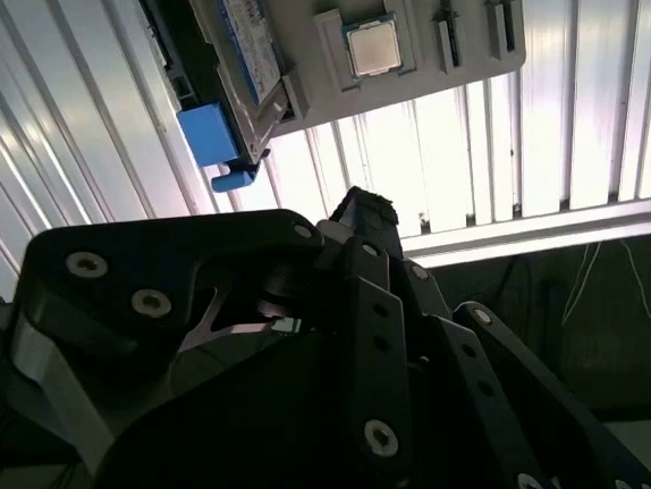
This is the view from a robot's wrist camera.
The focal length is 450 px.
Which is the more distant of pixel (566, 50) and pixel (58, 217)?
Pixel (58, 217).
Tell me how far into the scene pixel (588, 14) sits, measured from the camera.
30.3 cm.
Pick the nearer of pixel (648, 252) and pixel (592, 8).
Pixel (592, 8).
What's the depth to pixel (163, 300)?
7.6 cm.
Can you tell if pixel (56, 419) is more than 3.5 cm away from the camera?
Yes.
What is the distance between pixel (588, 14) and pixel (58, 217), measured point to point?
46.4 cm.
